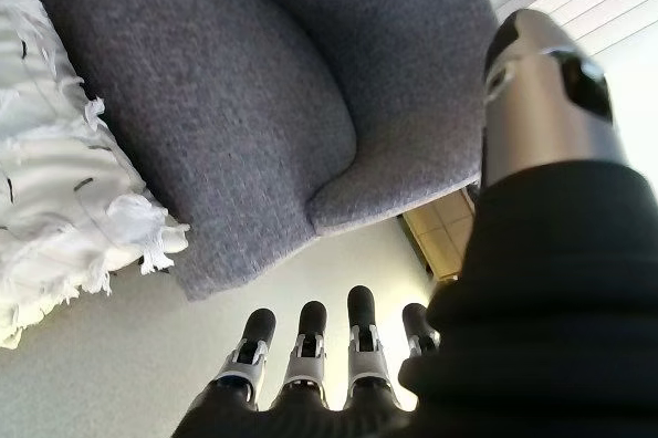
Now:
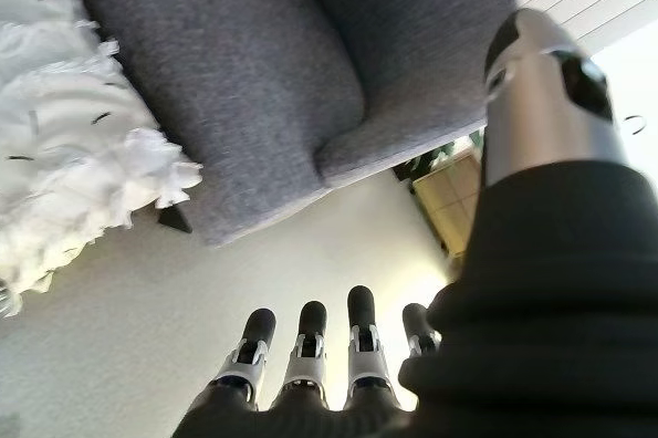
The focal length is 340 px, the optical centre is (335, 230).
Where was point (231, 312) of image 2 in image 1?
[213, 357]
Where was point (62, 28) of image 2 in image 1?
[45, 88]
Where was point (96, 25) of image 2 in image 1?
[82, 82]
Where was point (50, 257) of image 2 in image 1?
[21, 316]
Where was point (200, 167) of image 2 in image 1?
[187, 229]
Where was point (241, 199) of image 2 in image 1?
[230, 260]
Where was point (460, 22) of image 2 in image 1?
[451, 69]
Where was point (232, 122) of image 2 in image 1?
[223, 179]
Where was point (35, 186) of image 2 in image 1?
[9, 256]
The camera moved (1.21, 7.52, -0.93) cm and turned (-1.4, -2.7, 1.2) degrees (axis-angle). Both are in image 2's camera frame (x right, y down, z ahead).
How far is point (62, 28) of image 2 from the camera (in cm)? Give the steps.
Match in image 1: (45, 88)
Lens distortion: small
Without the rotation = (45, 88) rotated by (1.4, 2.7, -1.2) degrees = (66, 90)
Shift in y = 90 − 28 = 62 px
Pixels from centre = 90 − 230 = -140 px
Depth = (focal length × move down − pixels from centre × move ahead) / shift = (340 × 7.52 − (-140) × (-0.93)) / 62 = (2556.8 − 130.2) / 62 = 2426.6 / 62 = 39.1 cm
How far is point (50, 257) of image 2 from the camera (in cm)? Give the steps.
Match in image 1: (21, 316)
Lens distortion: small
Without the rotation = (21, 316) rotated by (1.4, 2.7, -1.2) degrees = (53, 310)
Shift in y = 310 − 257 = 53 px
Pixels from centre = 310 − 230 = 80 px
Depth = (focal length × move down − pixels from centre × move ahead) / shift = (340 × 7.52 − 80 × (-0.93)) / 53 = (2556.8 − (-74.4)) / 53 = 2631.2 / 53 = 49.6 cm
